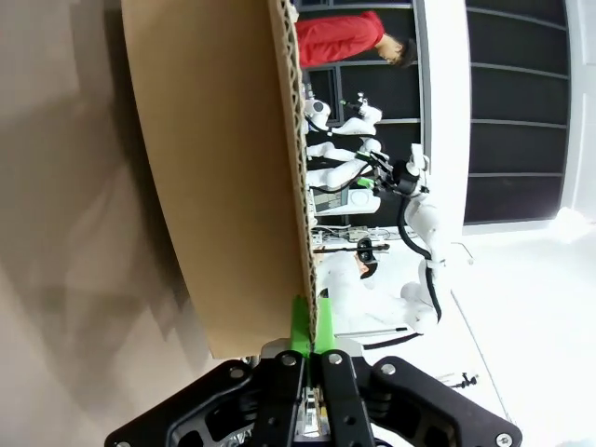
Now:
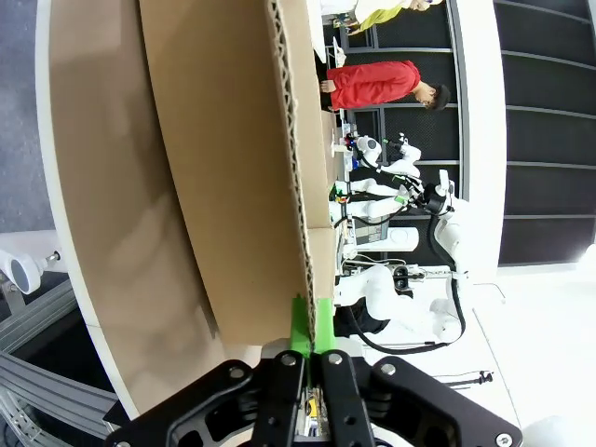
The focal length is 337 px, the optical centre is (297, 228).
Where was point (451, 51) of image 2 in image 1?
[411, 7]
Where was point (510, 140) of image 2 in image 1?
[474, 97]
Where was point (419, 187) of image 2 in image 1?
[386, 164]
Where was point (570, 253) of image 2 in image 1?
[538, 212]
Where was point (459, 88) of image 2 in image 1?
[420, 44]
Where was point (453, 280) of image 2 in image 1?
[429, 269]
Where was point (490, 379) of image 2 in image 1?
[474, 382]
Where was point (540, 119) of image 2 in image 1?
[505, 77]
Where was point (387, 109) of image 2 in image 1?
[344, 67]
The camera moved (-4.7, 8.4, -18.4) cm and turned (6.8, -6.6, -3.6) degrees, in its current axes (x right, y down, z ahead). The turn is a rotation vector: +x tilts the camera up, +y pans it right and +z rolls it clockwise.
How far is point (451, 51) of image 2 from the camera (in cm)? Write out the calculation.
Same point in image 1: (411, 7)
Lens distortion: too large to triangulate
Estimated depth: about 395.2 cm
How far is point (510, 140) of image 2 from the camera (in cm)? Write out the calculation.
Same point in image 1: (474, 97)
Lens distortion: too large to triangulate
Estimated depth: about 403.3 cm
